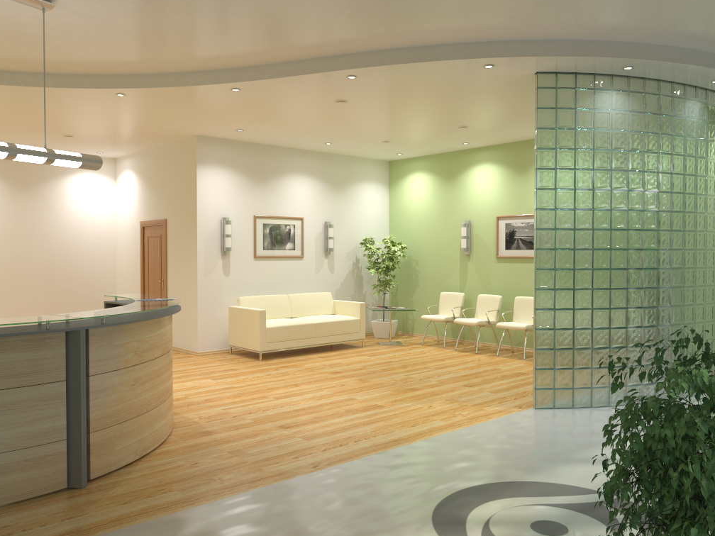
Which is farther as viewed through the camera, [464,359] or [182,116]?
[464,359]

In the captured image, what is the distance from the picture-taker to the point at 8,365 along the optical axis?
387 cm

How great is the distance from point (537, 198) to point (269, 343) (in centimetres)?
462

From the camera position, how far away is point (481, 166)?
10.6m

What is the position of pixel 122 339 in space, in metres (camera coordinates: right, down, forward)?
(-1.70, 0.51, 4.53)

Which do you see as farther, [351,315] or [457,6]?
[351,315]

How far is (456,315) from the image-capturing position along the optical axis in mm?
10752

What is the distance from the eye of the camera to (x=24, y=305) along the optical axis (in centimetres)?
1088

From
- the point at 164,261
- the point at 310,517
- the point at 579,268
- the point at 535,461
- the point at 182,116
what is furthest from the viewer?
the point at 164,261

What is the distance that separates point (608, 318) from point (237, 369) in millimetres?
4709

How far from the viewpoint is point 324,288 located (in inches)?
441

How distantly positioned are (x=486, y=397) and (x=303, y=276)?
16.0ft

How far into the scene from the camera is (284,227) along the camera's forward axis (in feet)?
34.8

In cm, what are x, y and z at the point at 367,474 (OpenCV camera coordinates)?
(7, 146, 444)

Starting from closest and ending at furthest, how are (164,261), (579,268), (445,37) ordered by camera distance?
(445,37), (579,268), (164,261)

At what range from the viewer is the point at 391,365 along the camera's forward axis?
875 centimetres

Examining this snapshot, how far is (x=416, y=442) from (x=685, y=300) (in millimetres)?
3577

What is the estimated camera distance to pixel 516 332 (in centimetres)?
1014

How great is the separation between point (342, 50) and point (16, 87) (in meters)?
3.62

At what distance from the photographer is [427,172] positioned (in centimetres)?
1151

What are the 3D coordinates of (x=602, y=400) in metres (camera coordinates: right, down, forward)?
(2.48, 1.35, 6.38)

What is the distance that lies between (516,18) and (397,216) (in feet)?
23.0

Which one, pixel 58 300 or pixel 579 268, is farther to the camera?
pixel 58 300
